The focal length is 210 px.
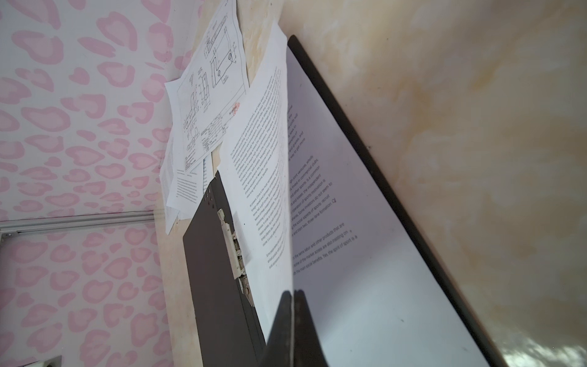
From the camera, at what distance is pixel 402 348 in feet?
0.445

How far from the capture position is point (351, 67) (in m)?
0.164

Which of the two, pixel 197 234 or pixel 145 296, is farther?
pixel 145 296

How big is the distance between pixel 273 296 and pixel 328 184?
142mm

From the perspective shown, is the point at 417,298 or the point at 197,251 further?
the point at 197,251

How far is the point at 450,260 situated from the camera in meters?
0.118

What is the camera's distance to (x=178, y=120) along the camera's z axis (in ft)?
1.713

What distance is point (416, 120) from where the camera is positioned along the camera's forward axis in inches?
5.14

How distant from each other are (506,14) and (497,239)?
0.339 ft

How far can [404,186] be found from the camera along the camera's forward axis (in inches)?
5.35

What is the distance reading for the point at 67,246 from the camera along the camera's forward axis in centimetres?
67.7

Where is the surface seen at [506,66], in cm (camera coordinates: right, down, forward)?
(10.4, -5.4, 10.2)

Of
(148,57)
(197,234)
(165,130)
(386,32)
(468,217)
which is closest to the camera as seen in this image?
(468,217)

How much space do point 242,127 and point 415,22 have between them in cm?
21.4

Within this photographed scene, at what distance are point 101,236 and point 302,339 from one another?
0.981 meters

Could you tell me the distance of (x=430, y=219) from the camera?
0.125 m

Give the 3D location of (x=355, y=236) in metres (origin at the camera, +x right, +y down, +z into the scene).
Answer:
(0.048, 0.038, 0.160)

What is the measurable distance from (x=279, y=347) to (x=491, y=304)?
0.375ft

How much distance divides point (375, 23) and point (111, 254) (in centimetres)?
97.5

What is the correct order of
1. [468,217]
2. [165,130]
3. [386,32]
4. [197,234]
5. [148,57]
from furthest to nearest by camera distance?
[165,130], [148,57], [197,234], [386,32], [468,217]

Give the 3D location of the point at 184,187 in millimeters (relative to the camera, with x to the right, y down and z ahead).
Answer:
(-263, 9, 495)

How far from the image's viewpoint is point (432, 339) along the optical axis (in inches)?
4.85

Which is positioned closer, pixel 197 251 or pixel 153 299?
pixel 197 251
